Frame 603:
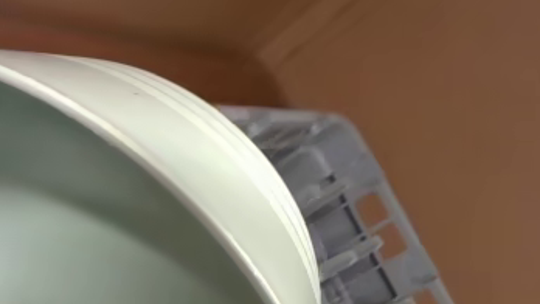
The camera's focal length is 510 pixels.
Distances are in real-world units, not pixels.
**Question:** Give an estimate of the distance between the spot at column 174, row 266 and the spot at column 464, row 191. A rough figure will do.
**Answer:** 17 inches

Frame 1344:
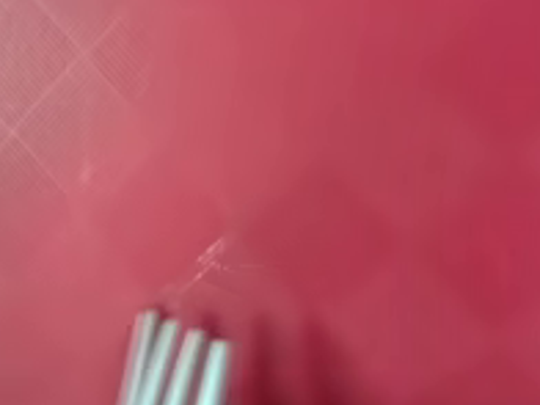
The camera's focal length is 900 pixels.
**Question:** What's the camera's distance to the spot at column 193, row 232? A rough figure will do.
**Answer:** 4 inches

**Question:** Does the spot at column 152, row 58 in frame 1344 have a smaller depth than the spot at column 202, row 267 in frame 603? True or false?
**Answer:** true

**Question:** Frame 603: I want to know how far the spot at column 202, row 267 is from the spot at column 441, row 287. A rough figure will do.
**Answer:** 13 inches

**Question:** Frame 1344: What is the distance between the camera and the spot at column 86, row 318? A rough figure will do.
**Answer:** 4 inches

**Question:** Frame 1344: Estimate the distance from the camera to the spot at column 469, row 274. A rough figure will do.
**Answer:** 4 inches

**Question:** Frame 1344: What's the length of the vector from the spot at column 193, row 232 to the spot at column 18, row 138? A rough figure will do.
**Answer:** 1 inch

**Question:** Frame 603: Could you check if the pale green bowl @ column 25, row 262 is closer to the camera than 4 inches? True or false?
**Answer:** false

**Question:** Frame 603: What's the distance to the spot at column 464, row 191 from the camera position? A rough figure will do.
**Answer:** 20 inches

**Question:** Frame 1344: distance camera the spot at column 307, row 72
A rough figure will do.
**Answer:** 4 inches

